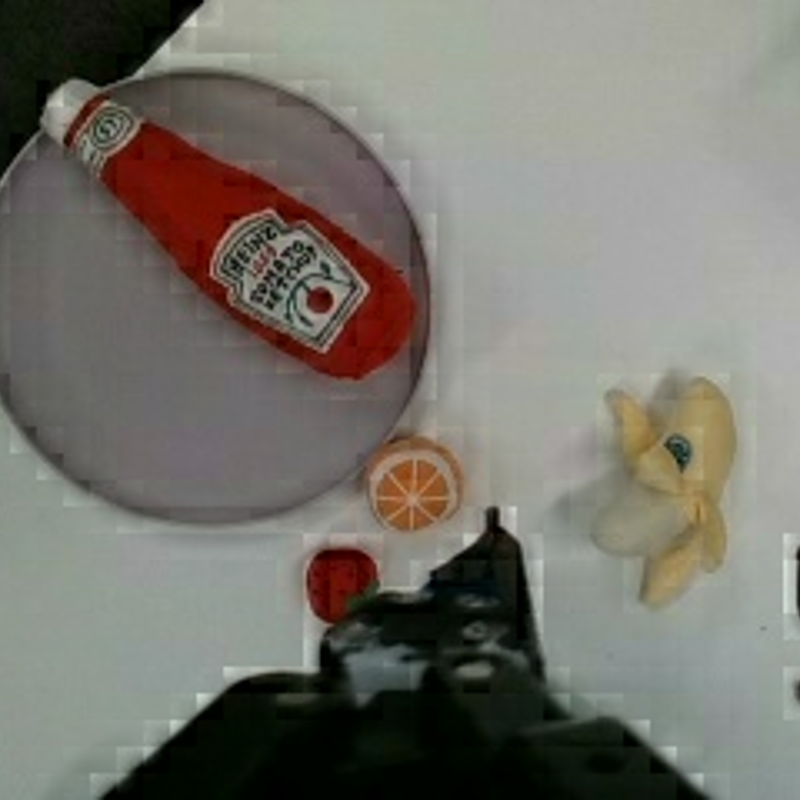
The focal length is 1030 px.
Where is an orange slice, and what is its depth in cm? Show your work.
Pixel: (415, 485)
Endpoints: (369, 493), (460, 470)
Size in the image = √((460 − 369)² + (493 − 470)²) = 94 px
Actual size ≈ 5.0 cm
Distance = focal length × actual size / size in the image = 1030 × 5.0 / 94 = 54.8 cm
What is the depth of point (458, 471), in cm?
55.5
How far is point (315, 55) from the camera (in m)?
0.570
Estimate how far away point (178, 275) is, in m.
0.571
